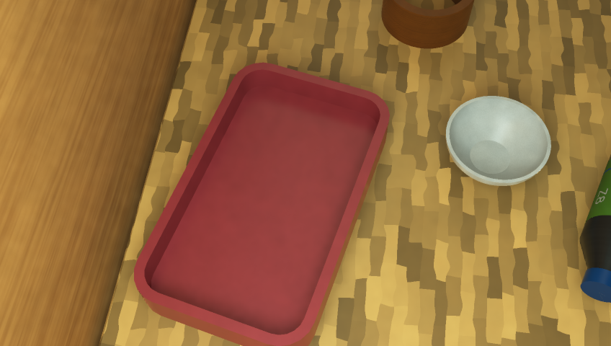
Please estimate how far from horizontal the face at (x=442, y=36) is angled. approx. 90 degrees
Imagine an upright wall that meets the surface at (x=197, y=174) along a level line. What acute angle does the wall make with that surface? approx. 2 degrees
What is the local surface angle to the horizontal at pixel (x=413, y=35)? approx. 90 degrees
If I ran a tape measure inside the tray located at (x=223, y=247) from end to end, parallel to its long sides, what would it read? approx. 0.24 m
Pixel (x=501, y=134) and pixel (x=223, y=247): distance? approx. 0.28 m
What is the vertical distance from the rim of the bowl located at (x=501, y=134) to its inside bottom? approx. 0.03 m
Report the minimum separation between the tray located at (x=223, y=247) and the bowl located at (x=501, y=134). approx. 0.05 m
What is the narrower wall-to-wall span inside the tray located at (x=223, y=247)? approx. 0.14 m
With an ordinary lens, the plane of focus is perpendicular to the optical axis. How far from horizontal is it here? approx. 30 degrees
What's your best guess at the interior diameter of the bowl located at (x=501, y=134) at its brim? approx. 0.09 m
